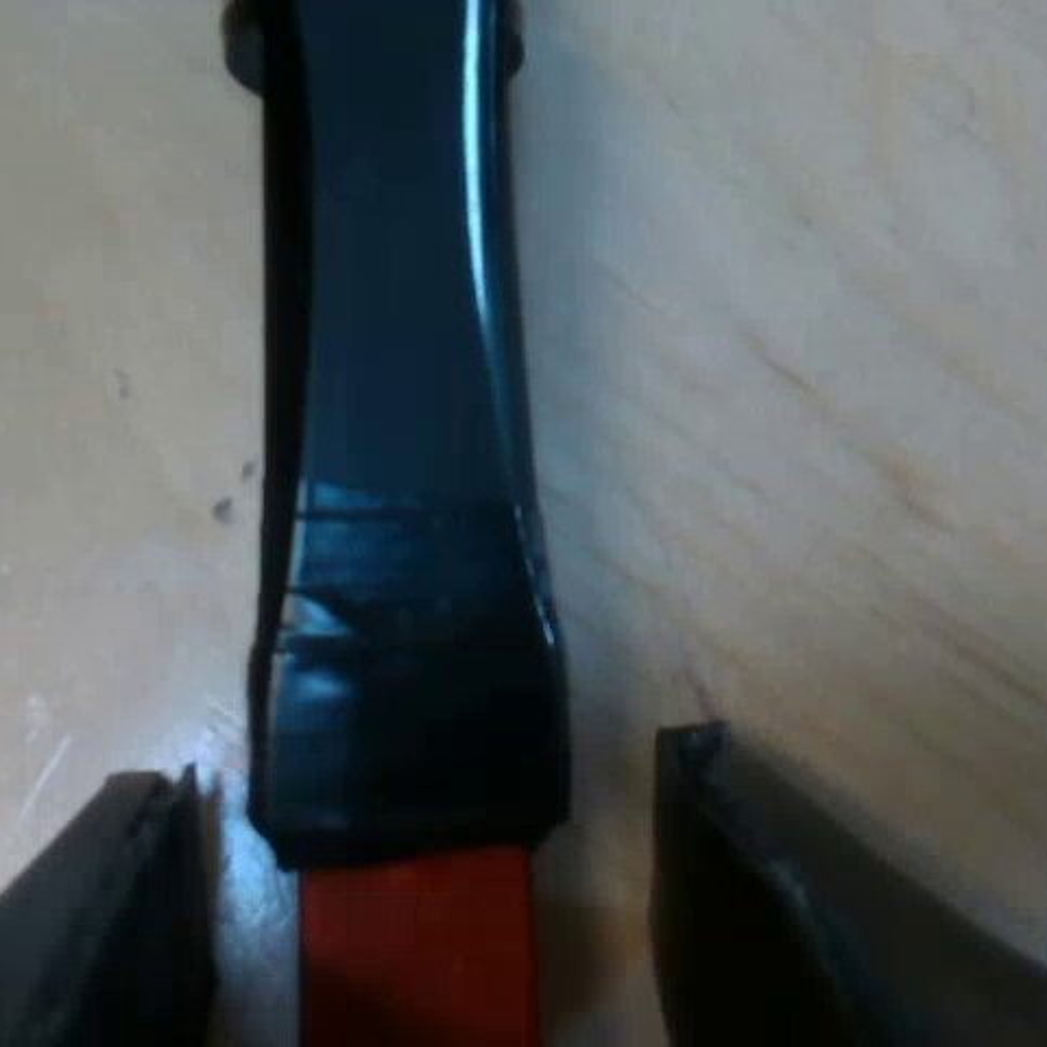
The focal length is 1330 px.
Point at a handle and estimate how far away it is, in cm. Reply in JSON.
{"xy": [393, 437], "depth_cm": 10.2}
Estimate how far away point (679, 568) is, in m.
0.13
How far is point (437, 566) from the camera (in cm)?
10.0
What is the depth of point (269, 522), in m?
0.10
